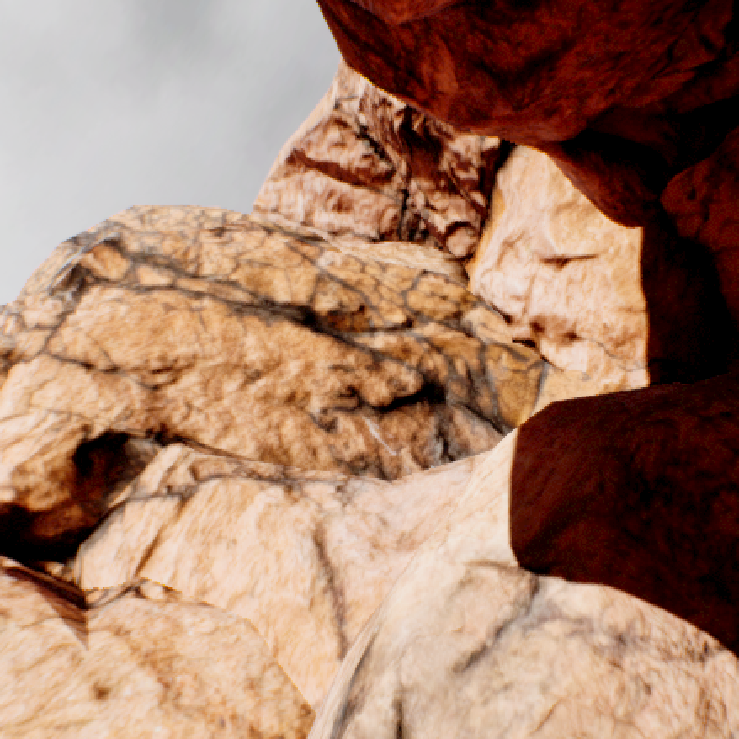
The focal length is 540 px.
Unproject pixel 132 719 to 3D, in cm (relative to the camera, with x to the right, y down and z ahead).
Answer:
(-348, 522, 823)

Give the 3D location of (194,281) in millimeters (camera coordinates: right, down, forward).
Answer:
(-6096, -3074, 20022)

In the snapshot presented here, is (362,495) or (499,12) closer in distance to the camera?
(499,12)

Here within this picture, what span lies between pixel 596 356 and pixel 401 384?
706 cm

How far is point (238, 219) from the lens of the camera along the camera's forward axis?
24113mm

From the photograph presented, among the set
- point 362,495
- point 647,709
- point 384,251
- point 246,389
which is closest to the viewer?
point 647,709

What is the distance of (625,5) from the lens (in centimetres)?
348

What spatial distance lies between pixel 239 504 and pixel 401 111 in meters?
19.2

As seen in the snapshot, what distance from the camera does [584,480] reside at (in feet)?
12.7

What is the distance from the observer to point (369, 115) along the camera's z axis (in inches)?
1088

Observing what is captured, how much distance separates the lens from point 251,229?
2373cm

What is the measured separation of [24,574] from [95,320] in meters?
8.34

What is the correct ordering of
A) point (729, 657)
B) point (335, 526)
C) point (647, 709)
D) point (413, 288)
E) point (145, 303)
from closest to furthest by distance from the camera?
point (647, 709)
point (729, 657)
point (335, 526)
point (145, 303)
point (413, 288)

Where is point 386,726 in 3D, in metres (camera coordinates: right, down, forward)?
(0.13, 2.39, 3.52)

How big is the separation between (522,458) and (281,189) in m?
41.0

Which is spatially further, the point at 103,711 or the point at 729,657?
the point at 103,711

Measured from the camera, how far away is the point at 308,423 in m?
17.1

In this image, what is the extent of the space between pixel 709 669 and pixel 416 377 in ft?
53.7

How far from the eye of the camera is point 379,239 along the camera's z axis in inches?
1489

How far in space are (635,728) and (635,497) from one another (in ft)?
4.88

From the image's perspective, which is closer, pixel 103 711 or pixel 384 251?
pixel 103 711

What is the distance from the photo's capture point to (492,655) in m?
3.49

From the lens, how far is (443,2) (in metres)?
2.90
